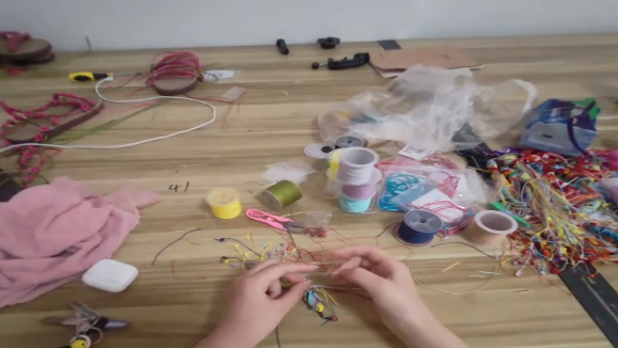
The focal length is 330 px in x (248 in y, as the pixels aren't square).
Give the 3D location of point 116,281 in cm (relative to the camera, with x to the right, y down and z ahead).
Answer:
(-23.2, 17.0, 36.1)

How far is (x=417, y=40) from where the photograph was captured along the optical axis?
42.43 inches

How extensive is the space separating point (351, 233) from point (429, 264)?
4.41 inches

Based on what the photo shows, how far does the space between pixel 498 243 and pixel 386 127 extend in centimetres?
28.9

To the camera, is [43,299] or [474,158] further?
[474,158]

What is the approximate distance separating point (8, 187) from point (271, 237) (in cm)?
44.6

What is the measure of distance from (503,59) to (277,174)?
75.8 centimetres

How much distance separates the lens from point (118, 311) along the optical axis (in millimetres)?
345

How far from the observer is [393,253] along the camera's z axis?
43.2 cm

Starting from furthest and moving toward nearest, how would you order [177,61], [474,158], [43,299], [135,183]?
[177,61] > [474,158] > [135,183] > [43,299]

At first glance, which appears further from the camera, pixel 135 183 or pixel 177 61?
pixel 177 61

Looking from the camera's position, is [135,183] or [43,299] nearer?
[43,299]

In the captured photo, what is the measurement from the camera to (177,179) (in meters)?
0.549

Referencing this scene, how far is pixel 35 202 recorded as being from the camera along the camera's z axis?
0.390 metres

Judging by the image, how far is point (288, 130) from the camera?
2.248 feet

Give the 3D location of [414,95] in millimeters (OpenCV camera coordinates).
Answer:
(167, -161, 590)

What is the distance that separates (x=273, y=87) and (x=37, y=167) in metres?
0.543

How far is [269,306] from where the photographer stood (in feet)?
1.000

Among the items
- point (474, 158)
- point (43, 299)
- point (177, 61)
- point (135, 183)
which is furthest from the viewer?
point (177, 61)

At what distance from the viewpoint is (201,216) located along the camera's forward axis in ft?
1.569

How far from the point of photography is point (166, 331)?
0.328 metres

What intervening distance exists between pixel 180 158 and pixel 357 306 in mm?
446

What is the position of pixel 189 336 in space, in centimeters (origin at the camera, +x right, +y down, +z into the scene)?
(-13.2, 23.8, 32.4)
